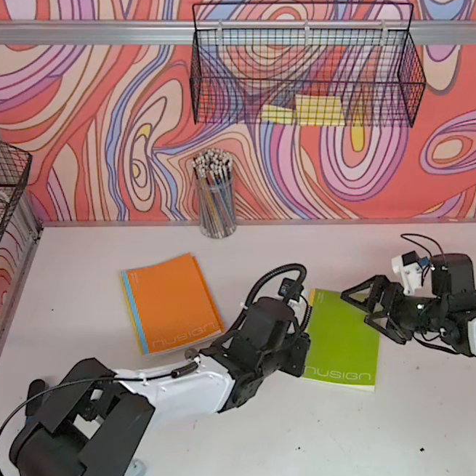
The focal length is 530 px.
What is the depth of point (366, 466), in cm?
88.1
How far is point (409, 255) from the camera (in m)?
0.938
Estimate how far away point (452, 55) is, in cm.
97.1
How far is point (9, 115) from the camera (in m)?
1.034
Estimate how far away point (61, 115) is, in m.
1.050
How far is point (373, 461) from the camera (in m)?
0.884
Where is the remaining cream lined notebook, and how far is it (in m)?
(171, 303), 1.055 m
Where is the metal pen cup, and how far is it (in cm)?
(216, 183), 108.9 cm
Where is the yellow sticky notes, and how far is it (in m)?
(321, 112), 0.841 m
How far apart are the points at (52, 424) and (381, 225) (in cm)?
91.2
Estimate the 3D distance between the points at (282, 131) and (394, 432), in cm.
62.2
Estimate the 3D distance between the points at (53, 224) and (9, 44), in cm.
42.9
